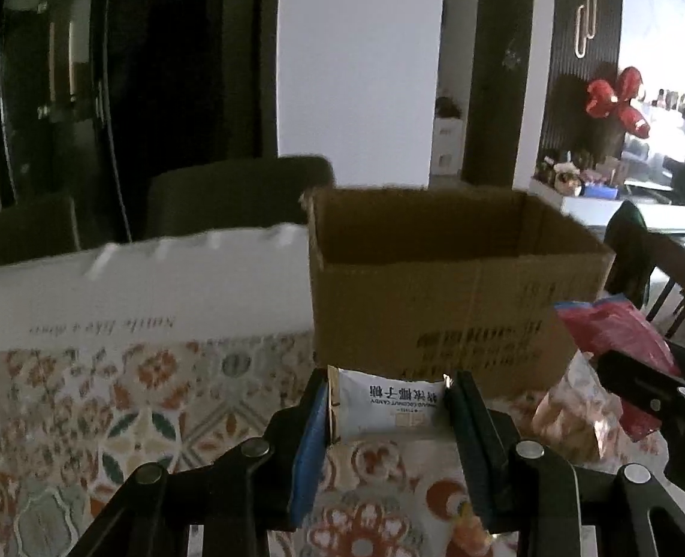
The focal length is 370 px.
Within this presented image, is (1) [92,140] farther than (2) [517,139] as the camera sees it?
No

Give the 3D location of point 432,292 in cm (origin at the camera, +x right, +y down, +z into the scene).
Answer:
(5.6, 0.9, 22.7)

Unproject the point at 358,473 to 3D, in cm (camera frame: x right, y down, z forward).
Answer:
(0.9, 14.8, 25.3)

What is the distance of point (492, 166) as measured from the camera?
2906 mm

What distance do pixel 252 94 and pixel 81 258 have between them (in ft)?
3.195

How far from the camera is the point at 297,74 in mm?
1164

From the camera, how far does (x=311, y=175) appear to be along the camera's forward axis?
67.1 cm

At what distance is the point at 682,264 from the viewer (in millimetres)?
432

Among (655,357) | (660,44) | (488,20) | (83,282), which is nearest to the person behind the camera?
(655,357)

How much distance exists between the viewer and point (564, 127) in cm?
211.6

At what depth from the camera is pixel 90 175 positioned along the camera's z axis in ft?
4.287

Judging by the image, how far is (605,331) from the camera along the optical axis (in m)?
0.136

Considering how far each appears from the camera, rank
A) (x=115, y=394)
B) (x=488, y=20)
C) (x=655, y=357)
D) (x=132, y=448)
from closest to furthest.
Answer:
(x=655, y=357)
(x=132, y=448)
(x=115, y=394)
(x=488, y=20)

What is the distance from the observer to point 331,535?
209 mm

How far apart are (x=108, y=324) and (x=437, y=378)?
0.411m

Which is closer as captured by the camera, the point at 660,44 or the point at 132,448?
the point at 132,448

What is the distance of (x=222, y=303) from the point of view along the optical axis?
0.451m

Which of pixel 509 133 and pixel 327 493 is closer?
pixel 327 493

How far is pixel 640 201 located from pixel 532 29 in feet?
5.043

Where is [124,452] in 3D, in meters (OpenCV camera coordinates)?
(-0.200, 0.149, 0.260)

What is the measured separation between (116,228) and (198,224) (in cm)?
111.3

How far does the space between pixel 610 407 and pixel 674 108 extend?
3433 mm

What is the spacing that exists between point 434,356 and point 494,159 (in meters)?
3.087
